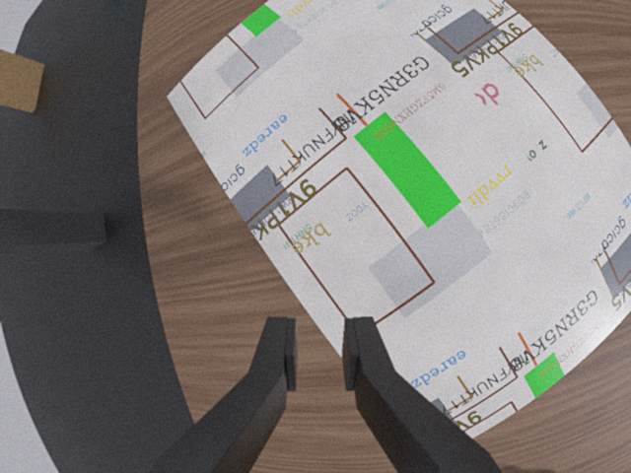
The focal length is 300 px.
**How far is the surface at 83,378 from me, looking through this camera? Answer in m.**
1.373 m

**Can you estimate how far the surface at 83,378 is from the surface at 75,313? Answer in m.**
0.473 m

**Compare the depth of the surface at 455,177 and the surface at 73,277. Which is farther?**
the surface at 73,277

